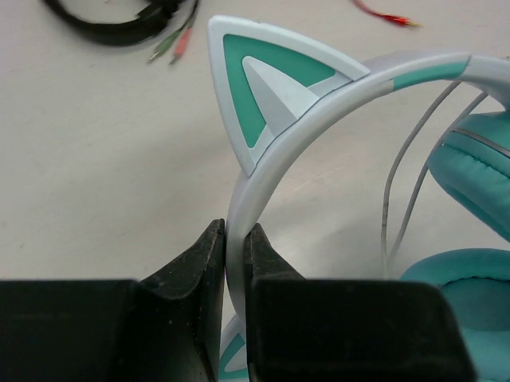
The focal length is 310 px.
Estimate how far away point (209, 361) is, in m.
0.091
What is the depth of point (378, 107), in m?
0.320
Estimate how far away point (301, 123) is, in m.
0.106
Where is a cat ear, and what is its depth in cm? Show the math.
Position in the image: (272, 72)
Endpoints: (216, 16), (301, 115)
Size in the image = sqrt((301 - 216)**2 + (115 - 16)**2) = 130 px
True size ~ 4.1 cm
Distance from the camera = focal length * true size / size in the image = 310 * 4.1 / 130 = 9.8 cm
